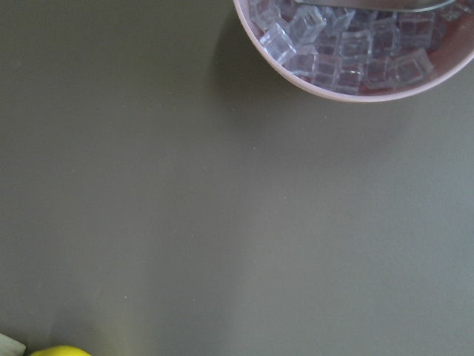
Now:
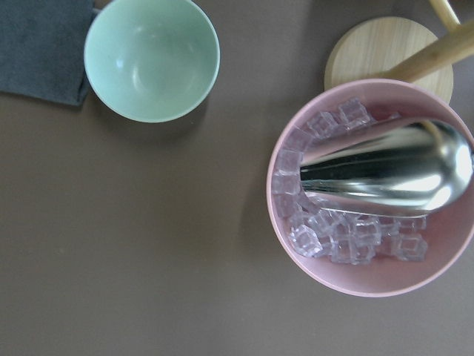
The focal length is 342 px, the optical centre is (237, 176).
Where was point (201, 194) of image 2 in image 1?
out of view
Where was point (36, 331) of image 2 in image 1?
out of view
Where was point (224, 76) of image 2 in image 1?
out of view
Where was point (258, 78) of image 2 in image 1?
out of view
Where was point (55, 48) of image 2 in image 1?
out of view
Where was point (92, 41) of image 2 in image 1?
out of view
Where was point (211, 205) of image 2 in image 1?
out of view
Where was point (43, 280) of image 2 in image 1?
out of view
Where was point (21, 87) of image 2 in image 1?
out of view
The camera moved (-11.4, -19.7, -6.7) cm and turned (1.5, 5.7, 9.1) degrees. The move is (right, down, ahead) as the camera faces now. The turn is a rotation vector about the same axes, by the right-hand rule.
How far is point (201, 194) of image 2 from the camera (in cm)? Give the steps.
Same point in image 1: out of view, so can't triangulate
Depth ≈ 40.6 cm
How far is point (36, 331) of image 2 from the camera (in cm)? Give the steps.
Same point in image 1: out of view, so can't triangulate
Depth ≈ 40.0 cm
